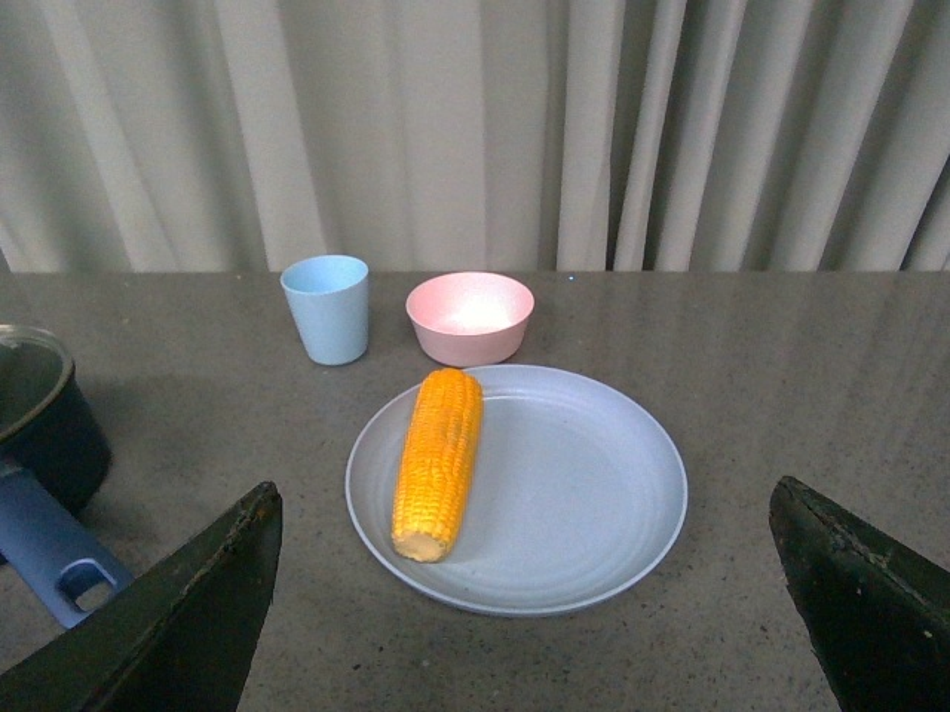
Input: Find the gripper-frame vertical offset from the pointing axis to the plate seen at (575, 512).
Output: 0.213 m down
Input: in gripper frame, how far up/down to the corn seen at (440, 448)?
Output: 0.172 m down
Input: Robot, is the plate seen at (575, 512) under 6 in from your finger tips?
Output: No
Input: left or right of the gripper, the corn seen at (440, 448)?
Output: Left
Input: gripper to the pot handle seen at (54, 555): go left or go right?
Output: Left
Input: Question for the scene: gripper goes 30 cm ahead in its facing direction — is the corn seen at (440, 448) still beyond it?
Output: No
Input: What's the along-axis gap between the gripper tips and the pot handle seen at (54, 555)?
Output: Approximately 0.111 m
